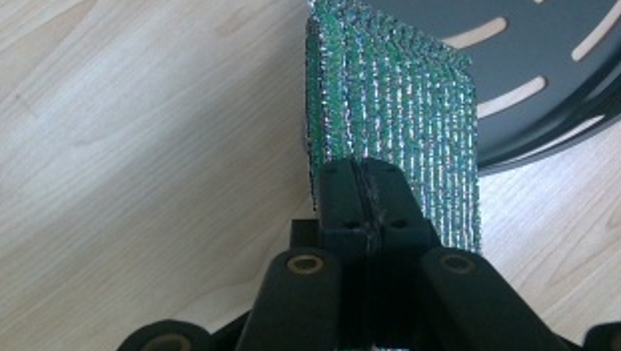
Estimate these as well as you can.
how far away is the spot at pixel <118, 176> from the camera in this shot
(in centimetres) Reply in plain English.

The camera sees the spot at pixel <118, 176> at a depth of 22.1 cm.

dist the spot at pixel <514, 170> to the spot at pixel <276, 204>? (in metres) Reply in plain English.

The Euclidean distance from the spot at pixel <514, 170> to the spot at pixel <276, 204> measures 0.134 m.

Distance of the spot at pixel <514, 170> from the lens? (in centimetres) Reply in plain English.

The range from the camera to the spot at pixel <514, 170> is 24.2 cm.

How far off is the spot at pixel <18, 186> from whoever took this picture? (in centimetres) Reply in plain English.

From the lens, the spot at pixel <18, 186> is about 21.6 cm away.

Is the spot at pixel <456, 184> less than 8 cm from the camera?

No.

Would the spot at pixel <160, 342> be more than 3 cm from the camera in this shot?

Yes.

